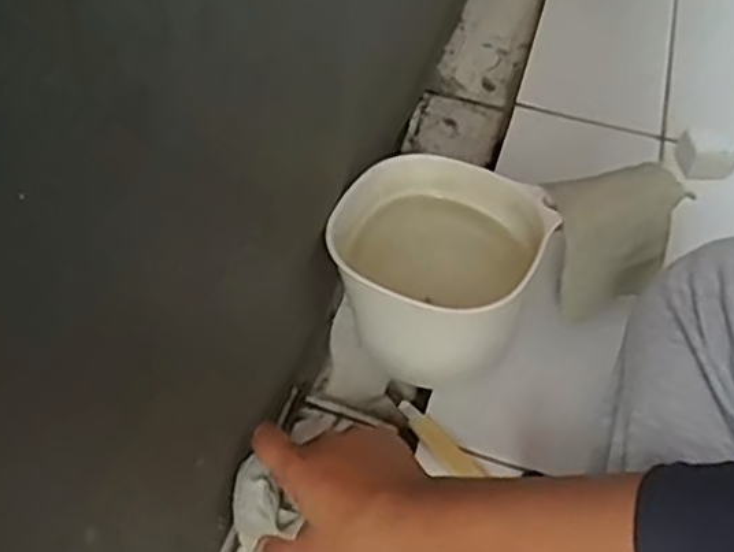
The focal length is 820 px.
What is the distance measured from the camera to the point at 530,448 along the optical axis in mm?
592

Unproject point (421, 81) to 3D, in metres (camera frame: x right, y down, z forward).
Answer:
(0.060, -0.215, 0.902)

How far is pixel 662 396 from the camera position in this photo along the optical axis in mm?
456

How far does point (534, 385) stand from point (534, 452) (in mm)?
47

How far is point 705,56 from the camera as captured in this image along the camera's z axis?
1159 millimetres

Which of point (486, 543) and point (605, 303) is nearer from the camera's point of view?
point (486, 543)

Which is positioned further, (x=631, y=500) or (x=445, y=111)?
(x=445, y=111)

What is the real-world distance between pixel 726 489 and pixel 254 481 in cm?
25.3

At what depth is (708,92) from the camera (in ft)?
3.913

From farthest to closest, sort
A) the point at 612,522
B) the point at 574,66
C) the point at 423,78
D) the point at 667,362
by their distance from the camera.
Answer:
the point at 423,78
the point at 574,66
the point at 667,362
the point at 612,522

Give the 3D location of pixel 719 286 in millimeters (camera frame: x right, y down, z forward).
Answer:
(196, 6, 472)

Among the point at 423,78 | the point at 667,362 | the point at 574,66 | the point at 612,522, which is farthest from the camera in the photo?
the point at 423,78

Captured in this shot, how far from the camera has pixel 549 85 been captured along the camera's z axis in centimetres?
81.3

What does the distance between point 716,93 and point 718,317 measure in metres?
0.840

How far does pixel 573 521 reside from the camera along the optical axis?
1.284ft

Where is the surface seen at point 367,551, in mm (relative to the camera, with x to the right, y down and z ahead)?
(0, 149, 453)

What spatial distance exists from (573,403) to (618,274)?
10.0 cm

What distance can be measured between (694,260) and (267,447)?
279 mm

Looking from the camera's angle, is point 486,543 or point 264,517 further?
point 264,517

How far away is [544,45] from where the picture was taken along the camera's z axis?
802mm

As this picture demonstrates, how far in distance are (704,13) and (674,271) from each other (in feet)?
2.469

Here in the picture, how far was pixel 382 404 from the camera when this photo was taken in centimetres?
61.1

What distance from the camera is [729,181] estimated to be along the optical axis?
0.809 metres
